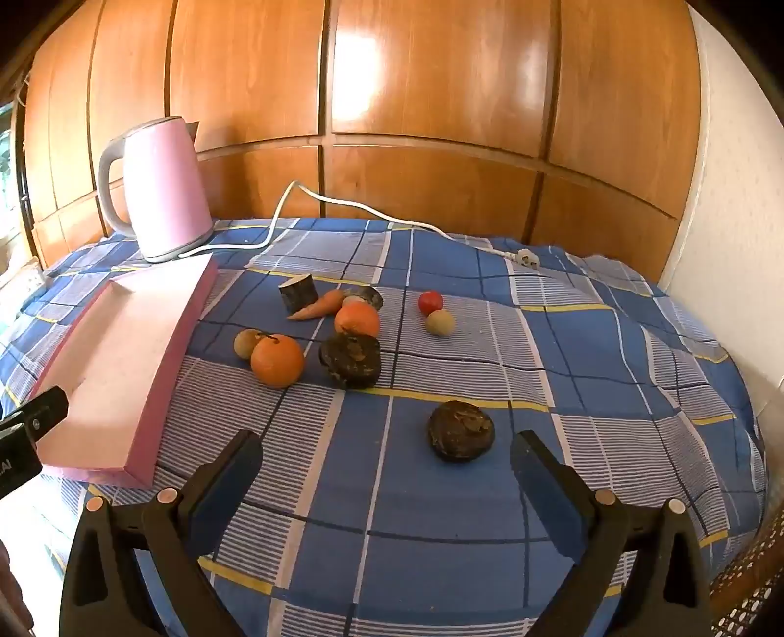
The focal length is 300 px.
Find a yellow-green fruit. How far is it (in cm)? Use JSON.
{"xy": [439, 321], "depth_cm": 27.3}
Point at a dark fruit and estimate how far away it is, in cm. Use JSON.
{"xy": [461, 432], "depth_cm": 17.4}
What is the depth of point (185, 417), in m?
0.18
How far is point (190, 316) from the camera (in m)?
0.25
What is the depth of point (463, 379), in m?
0.24
